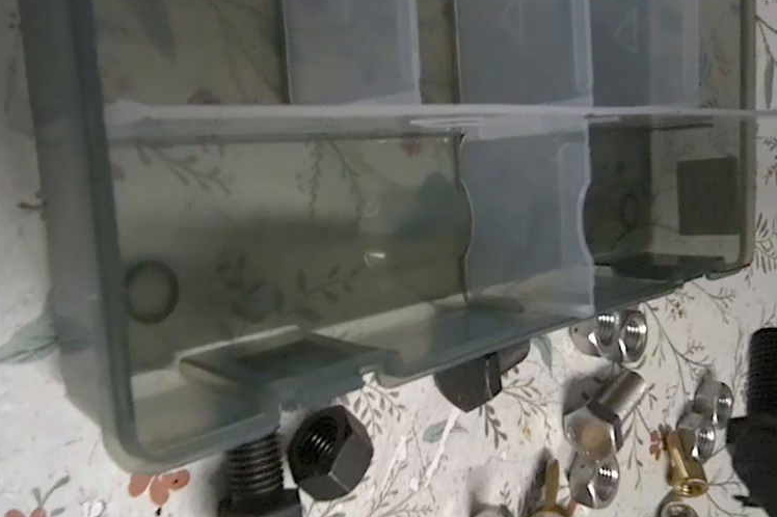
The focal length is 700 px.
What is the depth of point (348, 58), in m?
0.18
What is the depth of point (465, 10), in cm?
25.0
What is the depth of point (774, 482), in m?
0.21
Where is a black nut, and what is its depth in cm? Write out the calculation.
Pixel: (330, 453)
Edges: (298, 485), (361, 423)
Apparent size = √((361 − 298)² + (485 − 423)²) = 88 px
Real size ≈ 2.5 cm
Depth = focal length × real size / apparent size = 700 × 2.5 / 88 = 19.9 cm
